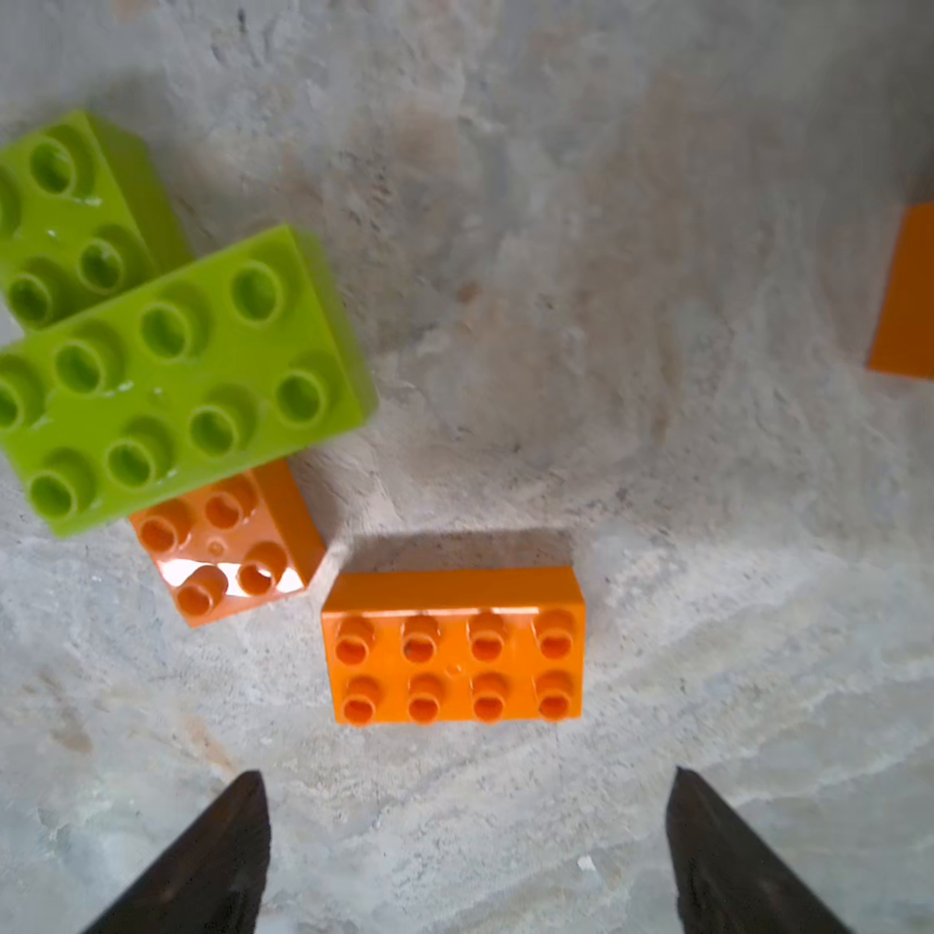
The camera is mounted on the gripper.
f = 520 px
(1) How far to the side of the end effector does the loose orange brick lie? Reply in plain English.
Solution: The off-center distance of the loose orange brick from the gripper centerline is 0.1 inches left.
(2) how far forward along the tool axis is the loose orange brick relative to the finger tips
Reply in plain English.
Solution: To be level with the loose orange brick, the gripper must still advance 1.5 inches.
